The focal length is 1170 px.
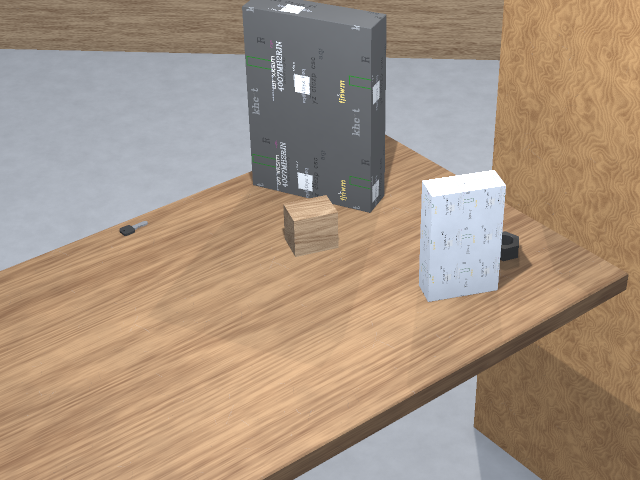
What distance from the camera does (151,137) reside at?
3685 mm

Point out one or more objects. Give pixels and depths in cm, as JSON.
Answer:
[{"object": "box", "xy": [461, 235], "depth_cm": 146.5}]

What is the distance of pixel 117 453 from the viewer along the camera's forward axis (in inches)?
50.91

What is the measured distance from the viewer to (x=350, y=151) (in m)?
1.649

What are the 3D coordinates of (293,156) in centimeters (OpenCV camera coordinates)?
(-3.9, -12.2, 169.9)

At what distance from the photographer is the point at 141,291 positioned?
154.4cm

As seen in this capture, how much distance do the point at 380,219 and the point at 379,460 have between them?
3.113 feet

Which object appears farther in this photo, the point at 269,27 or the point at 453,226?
the point at 269,27

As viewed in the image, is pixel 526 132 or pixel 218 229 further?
pixel 526 132

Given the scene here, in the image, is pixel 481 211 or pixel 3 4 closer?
pixel 481 211

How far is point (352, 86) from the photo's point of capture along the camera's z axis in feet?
5.217

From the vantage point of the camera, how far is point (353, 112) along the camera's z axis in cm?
161.2

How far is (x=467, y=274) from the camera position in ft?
4.927

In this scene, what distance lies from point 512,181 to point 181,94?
198.9cm

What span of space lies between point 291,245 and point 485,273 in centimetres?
27.6

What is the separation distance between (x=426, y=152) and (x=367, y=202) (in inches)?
75.46

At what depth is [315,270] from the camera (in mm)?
1575

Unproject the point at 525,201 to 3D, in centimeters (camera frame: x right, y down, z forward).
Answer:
(37.9, -7.1, 215.1)
